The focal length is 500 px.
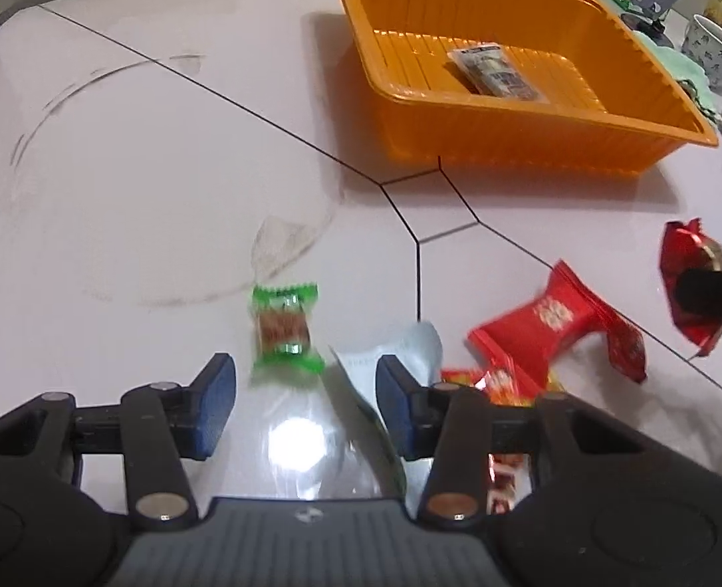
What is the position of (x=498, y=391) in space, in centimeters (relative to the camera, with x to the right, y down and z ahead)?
(6.2, 4.4, 21.4)

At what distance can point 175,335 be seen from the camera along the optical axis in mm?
220

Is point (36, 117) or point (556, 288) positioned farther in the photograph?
point (36, 117)

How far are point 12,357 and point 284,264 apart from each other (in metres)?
0.148

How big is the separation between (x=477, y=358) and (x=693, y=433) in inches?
6.04

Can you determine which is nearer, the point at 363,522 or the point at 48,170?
the point at 363,522

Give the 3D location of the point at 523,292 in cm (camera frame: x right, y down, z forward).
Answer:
(9.2, 0.1, 27.0)

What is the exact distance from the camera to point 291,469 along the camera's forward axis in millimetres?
201

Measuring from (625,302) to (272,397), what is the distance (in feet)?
0.718

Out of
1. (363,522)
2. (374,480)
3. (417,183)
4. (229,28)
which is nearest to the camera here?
(363,522)

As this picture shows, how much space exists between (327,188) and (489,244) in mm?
101

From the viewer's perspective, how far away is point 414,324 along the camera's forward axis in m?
0.248

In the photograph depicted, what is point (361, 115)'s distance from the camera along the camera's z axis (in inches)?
12.72

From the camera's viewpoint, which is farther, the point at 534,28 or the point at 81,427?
the point at 534,28

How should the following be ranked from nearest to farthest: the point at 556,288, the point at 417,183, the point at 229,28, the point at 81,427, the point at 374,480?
the point at 81,427 → the point at 374,480 → the point at 556,288 → the point at 417,183 → the point at 229,28

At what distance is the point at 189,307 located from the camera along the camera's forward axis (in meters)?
0.230

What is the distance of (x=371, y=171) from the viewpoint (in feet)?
0.972

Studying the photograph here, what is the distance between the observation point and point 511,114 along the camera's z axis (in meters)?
0.261

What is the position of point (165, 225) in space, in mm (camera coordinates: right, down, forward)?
(-105, -35, 250)

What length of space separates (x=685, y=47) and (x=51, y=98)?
2.351ft

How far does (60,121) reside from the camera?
27.6 centimetres

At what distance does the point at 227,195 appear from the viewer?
268 millimetres

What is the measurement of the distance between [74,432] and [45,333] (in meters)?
0.159
